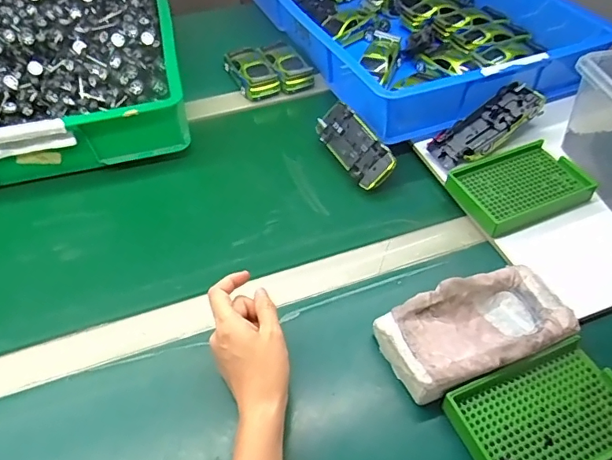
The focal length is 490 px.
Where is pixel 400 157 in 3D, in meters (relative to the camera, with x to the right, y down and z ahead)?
(0.123, -0.094, 0.638)

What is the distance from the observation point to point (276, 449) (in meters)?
0.36

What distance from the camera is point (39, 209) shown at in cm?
64.8

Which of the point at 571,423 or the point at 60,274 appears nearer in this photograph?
the point at 571,423

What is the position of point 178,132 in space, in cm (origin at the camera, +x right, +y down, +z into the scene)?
(-16.3, -12.4, 62.9)

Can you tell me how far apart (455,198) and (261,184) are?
236 millimetres

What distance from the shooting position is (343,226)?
56.0 centimetres

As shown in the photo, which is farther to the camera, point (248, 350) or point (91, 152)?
point (91, 152)

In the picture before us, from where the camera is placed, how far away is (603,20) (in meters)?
0.67

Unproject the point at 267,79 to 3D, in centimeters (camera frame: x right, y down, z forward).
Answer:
(-5.7, -21.8, 71.6)

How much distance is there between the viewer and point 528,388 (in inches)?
16.25

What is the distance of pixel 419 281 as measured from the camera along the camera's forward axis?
1.663 feet

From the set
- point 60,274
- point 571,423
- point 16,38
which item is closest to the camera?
point 571,423

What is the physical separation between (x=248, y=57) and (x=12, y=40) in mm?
375

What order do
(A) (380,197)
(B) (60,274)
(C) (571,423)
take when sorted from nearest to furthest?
1. (C) (571,423)
2. (B) (60,274)
3. (A) (380,197)

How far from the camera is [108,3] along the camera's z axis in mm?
793

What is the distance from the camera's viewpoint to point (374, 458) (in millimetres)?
390

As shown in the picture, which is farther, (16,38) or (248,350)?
(16,38)

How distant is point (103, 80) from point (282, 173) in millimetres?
270

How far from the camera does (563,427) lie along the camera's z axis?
1.285 ft

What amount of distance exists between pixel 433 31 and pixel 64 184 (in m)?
0.58

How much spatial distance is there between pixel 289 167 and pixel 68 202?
0.30m

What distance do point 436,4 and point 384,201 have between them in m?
0.40
